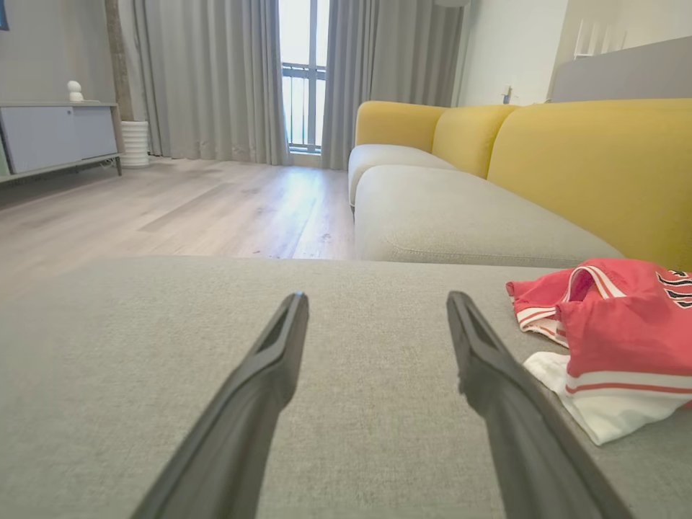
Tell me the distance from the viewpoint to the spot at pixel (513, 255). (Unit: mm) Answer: About 665 millimeters
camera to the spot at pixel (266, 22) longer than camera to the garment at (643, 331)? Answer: Yes
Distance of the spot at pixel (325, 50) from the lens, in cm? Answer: About 349.2 centimeters
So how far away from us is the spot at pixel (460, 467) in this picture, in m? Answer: About 0.196 meters
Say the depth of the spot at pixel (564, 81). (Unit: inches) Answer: About 63.0 inches
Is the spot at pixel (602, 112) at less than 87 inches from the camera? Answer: Yes
